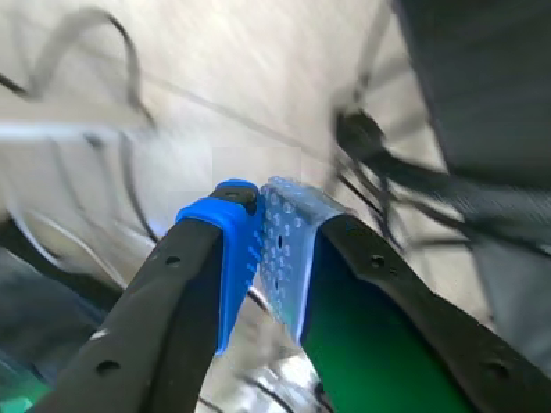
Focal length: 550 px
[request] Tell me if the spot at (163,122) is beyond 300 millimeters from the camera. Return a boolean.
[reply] True
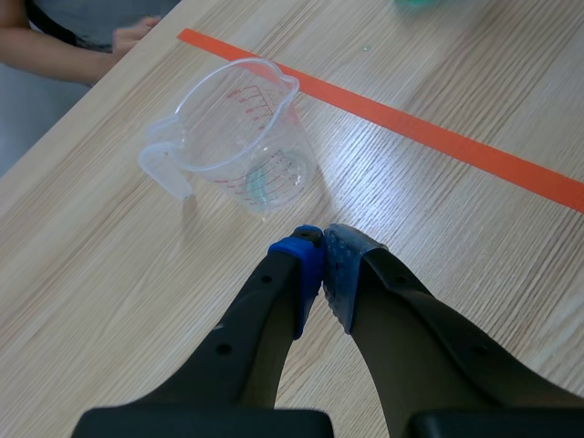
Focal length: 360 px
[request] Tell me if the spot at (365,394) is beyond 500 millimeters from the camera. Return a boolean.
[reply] False
